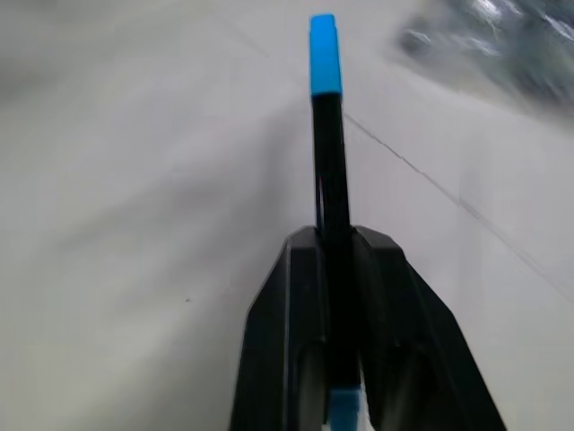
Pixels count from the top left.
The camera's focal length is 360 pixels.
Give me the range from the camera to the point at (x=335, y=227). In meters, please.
0.088 meters.
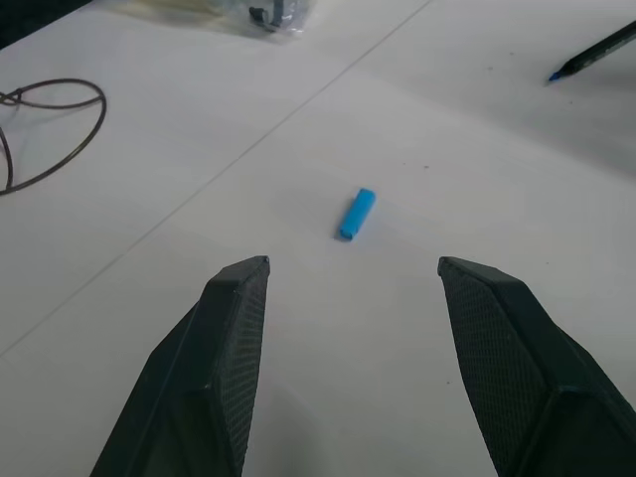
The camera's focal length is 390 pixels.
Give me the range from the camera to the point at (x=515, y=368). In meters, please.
0.066 meters.
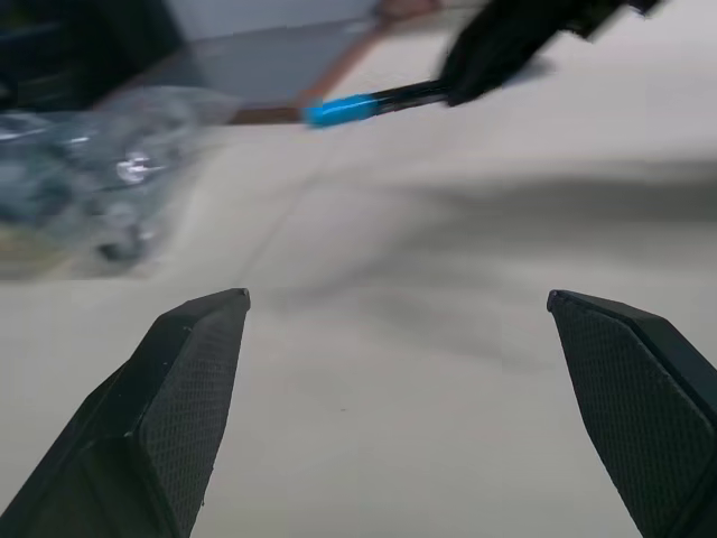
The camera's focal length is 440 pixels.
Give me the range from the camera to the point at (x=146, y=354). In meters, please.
0.066 meters.
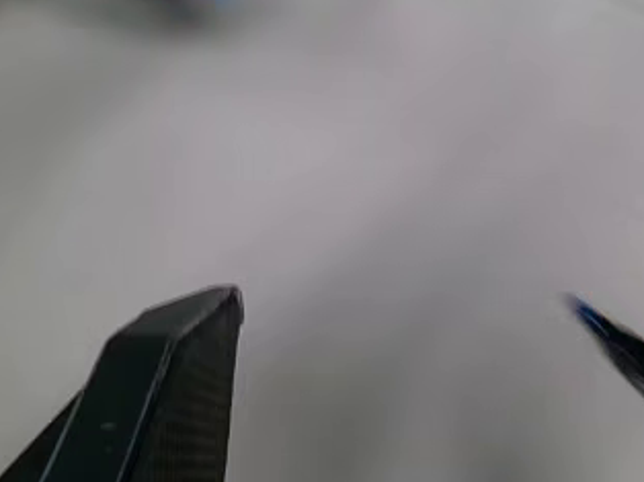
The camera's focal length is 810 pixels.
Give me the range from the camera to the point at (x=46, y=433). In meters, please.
0.067 meters.
